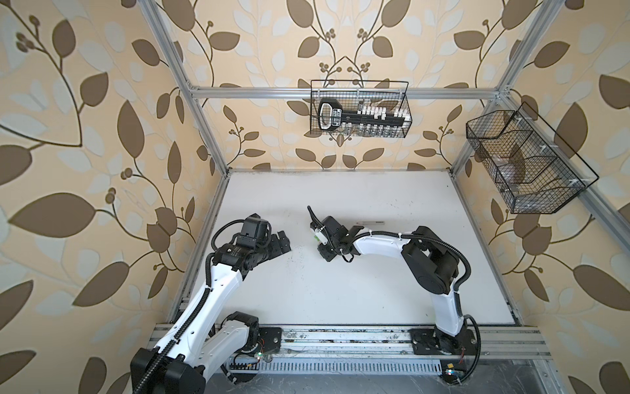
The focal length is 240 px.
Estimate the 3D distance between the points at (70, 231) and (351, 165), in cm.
103.9
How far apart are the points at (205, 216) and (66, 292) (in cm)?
61.5
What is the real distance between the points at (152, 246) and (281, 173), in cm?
63.7
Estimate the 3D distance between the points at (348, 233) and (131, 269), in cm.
63.1
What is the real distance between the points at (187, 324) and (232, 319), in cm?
25.4
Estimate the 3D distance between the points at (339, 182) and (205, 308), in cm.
90.8
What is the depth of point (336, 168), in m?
1.281
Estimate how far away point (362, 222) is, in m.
1.036
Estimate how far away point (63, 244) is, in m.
0.516
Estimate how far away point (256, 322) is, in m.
0.687
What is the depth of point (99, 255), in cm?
59.5
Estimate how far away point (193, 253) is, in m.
1.014
